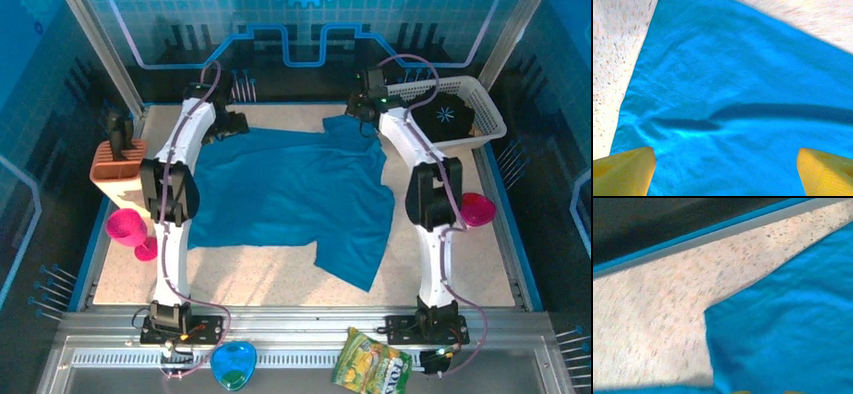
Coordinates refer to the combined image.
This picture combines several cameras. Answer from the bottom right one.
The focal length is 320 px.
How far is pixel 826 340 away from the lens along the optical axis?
9.42 inches

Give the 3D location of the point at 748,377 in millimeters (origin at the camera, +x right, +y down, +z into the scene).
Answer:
(21, 66, 256)

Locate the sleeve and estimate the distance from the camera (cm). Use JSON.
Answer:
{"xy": [825, 327], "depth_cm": 24.2}

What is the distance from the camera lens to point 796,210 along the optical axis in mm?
286

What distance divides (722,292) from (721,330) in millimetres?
36

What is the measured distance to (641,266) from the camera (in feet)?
1.129

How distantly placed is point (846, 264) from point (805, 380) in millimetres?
99

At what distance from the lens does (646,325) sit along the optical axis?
31.9 cm

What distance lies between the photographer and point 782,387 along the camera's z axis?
242 millimetres

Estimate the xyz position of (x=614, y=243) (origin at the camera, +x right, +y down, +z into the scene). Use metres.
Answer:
(-0.115, -0.056, 0.353)

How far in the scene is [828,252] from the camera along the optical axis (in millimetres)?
258

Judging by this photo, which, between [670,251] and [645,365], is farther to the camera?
[670,251]

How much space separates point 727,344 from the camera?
0.273 meters

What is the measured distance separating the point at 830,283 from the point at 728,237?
11.3 cm

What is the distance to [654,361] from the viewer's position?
0.993ft

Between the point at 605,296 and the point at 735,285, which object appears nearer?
the point at 735,285

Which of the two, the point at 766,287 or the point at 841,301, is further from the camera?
the point at 766,287

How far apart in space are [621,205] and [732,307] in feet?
0.451
